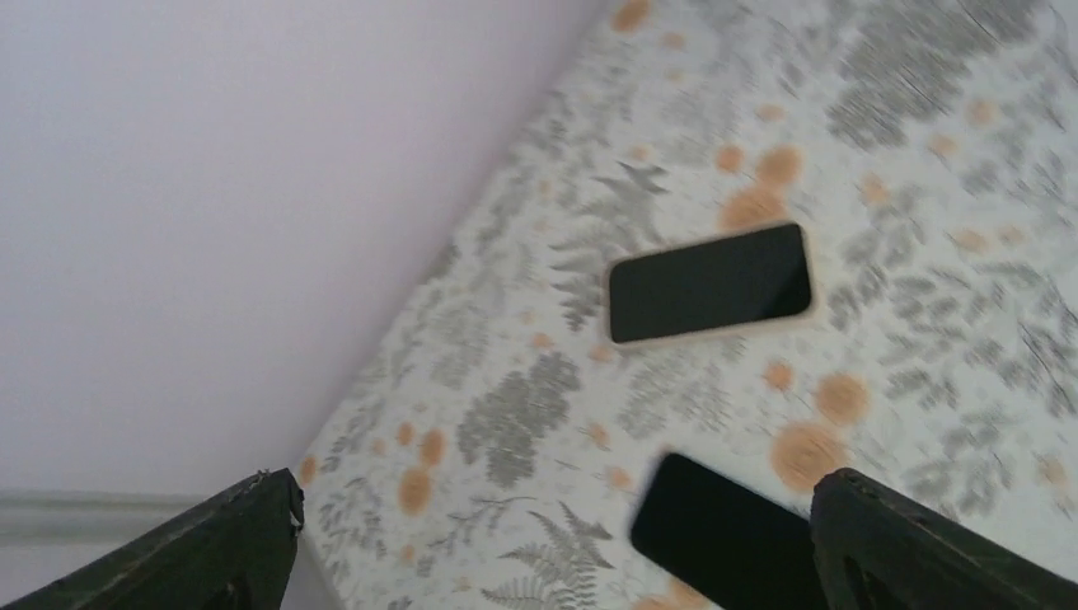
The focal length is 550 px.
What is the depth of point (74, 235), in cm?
37.5
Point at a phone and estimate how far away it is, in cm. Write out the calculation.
Location: (708, 286)
Edges: (607, 304), (808, 268)
Size in the image = sqrt((808 - 607)^2 + (304 - 268)^2) = 204 px
True size ≈ 14.4 cm
Distance from the camera = focal length * true size / size in the image = 550 * 14.4 / 204 = 38.8 cm
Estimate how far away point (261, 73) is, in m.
0.398
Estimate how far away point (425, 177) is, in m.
0.532
